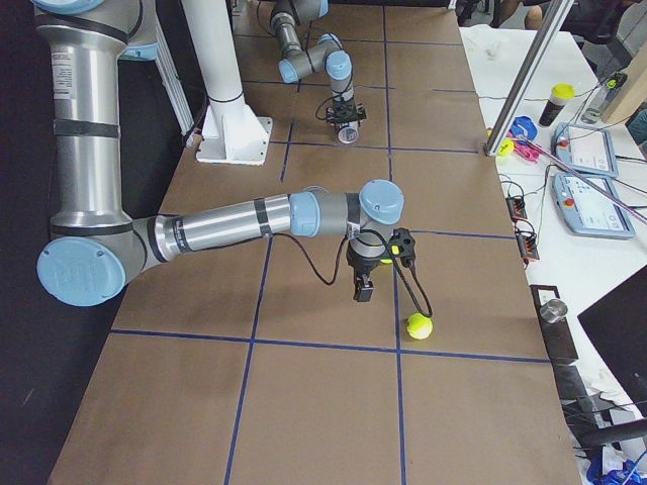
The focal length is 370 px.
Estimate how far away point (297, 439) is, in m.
0.89
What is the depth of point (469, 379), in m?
0.96
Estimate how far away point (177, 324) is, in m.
1.05
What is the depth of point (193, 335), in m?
1.03
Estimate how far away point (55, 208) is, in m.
0.59
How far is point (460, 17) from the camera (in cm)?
205.3
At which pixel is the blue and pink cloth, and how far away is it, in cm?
(525, 126), 168.0 cm
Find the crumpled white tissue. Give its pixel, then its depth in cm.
(486, 42), 210.7 cm
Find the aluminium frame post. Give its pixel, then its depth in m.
(555, 15), 1.015 m
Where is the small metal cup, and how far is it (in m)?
(552, 311), 1.077 m
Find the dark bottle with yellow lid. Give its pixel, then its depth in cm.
(560, 93), 155.9 cm
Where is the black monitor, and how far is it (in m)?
(617, 321), 0.881 m
